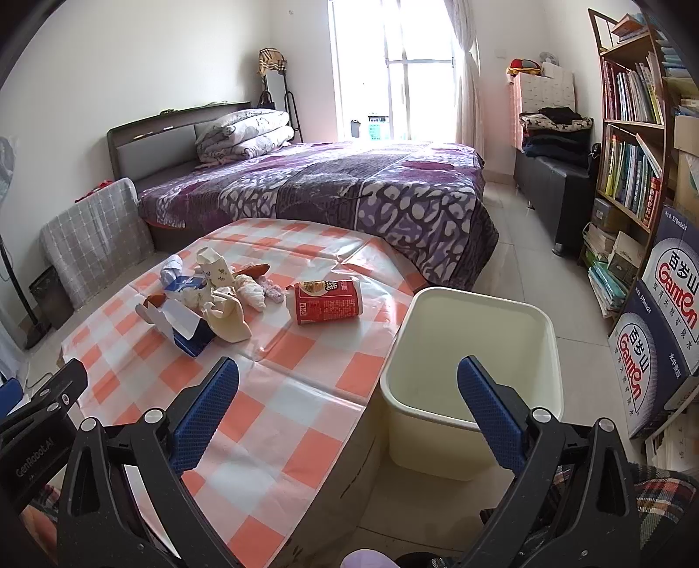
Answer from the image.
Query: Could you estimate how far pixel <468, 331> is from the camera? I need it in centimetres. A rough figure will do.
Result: 41 cm
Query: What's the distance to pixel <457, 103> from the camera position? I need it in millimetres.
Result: 1849 mm
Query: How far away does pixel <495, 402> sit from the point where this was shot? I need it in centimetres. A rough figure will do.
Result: 8 cm
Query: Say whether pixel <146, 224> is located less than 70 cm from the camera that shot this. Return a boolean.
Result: false
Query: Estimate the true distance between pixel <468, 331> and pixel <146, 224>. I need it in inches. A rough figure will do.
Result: 66 in
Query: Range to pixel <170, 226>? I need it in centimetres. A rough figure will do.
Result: 111 cm
